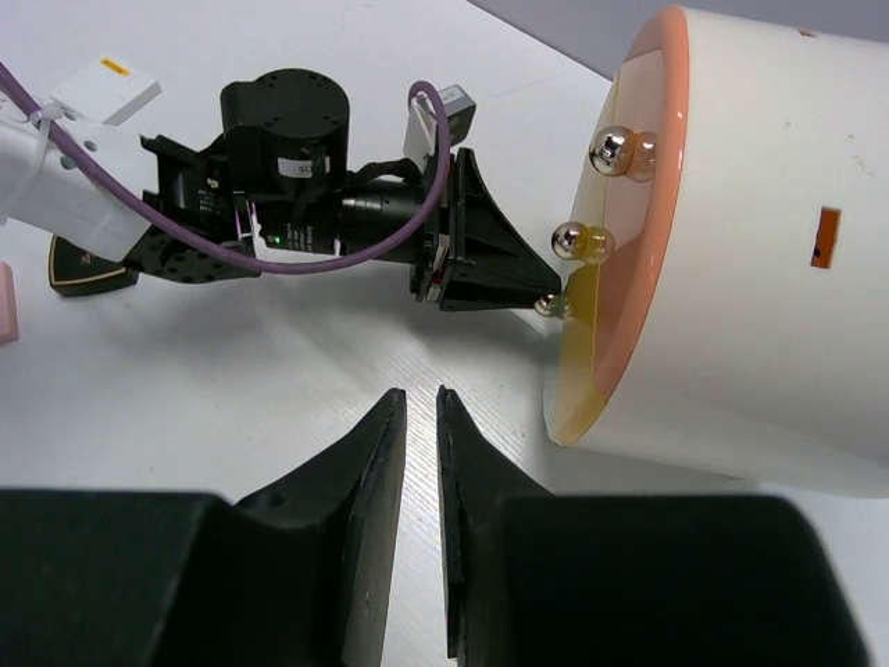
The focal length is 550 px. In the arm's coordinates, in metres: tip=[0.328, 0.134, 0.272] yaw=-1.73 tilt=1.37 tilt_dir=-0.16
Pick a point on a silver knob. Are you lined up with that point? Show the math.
Silver knob: pixel (613, 146)
Spot straight below the gripper: (428, 538)
Error right in the picture ≈ 0.081 m
Error up in the picture ≈ 0.139 m
Picture right, in the arm's axes = (cos(yaw), sin(yaw)) = (cos(-1.73), sin(-1.73)) = (-0.159, -0.987)
Picture up, in the arm's axes = (-sin(yaw), cos(yaw)) = (0.987, -0.159)
Move = error right × picture right + error up × picture up = 0.081 × (-0.159, -0.987) + 0.139 × (0.987, -0.159) = (0.124, -0.102) m
Target = tip + move = (0.328, 0.134) + (0.124, -0.102) = (0.452, 0.032) m
Length of the move = √(0.124² + (-0.102)²) = 0.161 m
Lined up (within 0.02 m)? 0.161 ≥ 0.02, so no
